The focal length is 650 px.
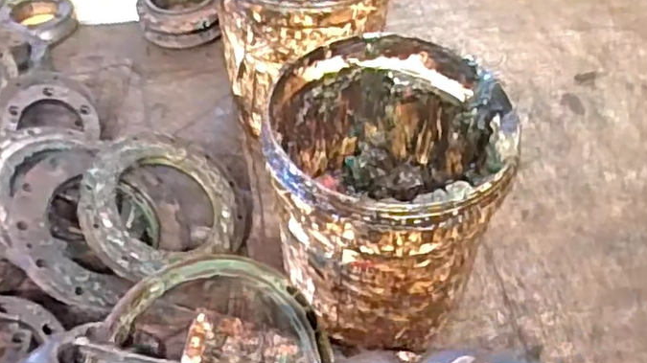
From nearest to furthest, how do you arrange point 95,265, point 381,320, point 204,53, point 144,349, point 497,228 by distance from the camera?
point 144,349 < point 381,320 < point 95,265 < point 497,228 < point 204,53

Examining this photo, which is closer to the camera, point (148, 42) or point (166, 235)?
point (166, 235)

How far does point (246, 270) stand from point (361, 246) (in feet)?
0.786

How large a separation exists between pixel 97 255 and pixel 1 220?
13.2 cm

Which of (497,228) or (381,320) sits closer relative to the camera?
(381,320)

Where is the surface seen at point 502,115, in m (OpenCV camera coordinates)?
(0.213, -0.079, 0.769)

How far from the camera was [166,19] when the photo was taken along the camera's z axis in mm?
1281

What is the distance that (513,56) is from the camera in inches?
50.45

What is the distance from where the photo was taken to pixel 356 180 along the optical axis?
949mm

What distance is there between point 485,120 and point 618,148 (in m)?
0.437

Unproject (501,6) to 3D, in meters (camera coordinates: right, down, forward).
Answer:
(0.380, -0.374, 1.379)

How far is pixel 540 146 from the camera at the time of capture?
1127 millimetres

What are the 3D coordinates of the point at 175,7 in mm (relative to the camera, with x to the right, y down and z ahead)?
(-313, -370, 1374)

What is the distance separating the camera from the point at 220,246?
3.139 ft

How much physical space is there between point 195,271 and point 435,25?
1.028 m

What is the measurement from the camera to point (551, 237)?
100.4 cm

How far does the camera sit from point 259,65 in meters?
1.016

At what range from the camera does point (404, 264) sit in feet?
2.379

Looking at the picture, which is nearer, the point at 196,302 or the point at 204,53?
the point at 196,302

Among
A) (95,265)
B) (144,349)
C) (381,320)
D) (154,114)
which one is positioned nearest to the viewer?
(144,349)

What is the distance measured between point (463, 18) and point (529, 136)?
34.7 cm

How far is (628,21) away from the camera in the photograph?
4.403 ft

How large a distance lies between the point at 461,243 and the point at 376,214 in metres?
0.143
